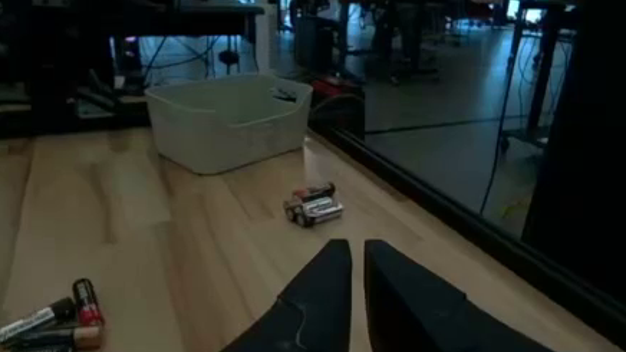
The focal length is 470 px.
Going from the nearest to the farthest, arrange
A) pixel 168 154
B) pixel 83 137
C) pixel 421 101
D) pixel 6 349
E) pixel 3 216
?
1. pixel 6 349
2. pixel 3 216
3. pixel 168 154
4. pixel 83 137
5. pixel 421 101

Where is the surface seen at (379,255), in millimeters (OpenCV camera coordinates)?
(14, 16, 95)

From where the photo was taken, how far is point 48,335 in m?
0.290

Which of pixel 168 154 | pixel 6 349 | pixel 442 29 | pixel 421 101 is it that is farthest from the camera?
pixel 442 29

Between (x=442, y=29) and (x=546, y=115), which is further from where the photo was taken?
(x=442, y=29)

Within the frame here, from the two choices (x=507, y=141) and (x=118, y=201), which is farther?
(x=507, y=141)

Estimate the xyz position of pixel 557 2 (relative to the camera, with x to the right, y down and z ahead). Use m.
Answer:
(1.468, -1.042, 2.787)

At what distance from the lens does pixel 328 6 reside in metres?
4.799

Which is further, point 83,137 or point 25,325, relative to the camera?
point 83,137

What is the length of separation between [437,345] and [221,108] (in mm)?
651

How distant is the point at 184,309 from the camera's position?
33.5 cm

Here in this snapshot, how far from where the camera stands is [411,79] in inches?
190.74

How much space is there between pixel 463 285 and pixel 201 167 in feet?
1.036

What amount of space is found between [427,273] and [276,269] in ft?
1.019

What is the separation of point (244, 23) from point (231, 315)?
935 mm

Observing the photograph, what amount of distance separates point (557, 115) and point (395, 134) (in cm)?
187.5

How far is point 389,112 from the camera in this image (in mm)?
3846

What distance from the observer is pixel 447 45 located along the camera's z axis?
16.929 ft

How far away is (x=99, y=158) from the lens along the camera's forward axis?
586 millimetres

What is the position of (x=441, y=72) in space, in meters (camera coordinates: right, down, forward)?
(1.388, -1.116, 5.038)

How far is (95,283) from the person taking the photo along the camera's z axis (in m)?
0.356

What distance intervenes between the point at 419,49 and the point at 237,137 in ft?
15.247

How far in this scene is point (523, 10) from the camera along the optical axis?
116.10 inches
